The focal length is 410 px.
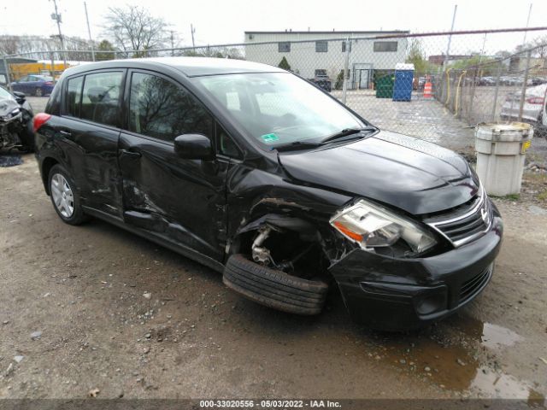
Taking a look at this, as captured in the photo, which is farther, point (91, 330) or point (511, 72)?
point (511, 72)

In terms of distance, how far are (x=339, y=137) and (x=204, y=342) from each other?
5.95ft

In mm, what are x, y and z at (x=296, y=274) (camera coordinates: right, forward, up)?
(155, 2809, -475)

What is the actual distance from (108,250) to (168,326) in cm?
153

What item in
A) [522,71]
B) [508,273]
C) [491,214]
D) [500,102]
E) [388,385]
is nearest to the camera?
[388,385]

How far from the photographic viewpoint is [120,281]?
3500 mm

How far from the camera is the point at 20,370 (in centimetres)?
250

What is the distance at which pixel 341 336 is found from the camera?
2.72 meters

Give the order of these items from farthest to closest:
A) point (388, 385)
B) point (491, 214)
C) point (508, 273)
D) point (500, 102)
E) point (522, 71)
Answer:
point (500, 102) → point (522, 71) → point (508, 273) → point (491, 214) → point (388, 385)

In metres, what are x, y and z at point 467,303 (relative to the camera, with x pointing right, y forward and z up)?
(1.18, 2.50, -0.60)

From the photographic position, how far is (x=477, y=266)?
2385mm

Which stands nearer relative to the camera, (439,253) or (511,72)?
(439,253)

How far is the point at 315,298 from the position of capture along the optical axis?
2.54 meters

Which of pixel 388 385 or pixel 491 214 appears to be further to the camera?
pixel 491 214

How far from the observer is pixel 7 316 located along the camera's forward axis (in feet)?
10.0

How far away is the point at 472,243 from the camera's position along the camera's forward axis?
8.02 ft

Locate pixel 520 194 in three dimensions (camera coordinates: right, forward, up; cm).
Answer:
(327, 544, 14)

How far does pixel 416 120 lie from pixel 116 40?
3570cm

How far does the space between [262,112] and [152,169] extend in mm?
1003

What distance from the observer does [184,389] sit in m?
2.33

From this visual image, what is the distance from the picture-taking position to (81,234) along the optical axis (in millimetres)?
4461

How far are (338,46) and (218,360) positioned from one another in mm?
10094

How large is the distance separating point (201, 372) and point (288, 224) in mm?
1032
